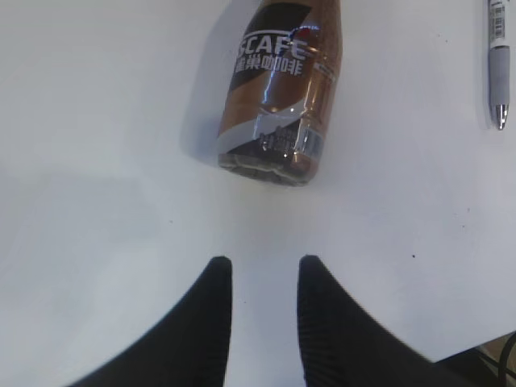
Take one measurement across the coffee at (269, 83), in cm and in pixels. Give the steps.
True span ≈ 5.5 cm
Opposite edges: (232, 76), (333, 97)
Span in pixels = √((333 − 232)² + (97 − 76)²) = 103 px
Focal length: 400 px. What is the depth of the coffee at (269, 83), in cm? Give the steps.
Distance from the camera = focal length × true span / span in pixels = 400 × 5.5 / 103 = 21.4 cm
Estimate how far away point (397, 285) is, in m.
0.259
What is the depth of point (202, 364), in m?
0.069
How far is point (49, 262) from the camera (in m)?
0.232
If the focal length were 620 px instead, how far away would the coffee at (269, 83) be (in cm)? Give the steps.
Distance from the camera = focal length × true span / span in pixels = 620 × 5.5 / 103 = 33.1 cm
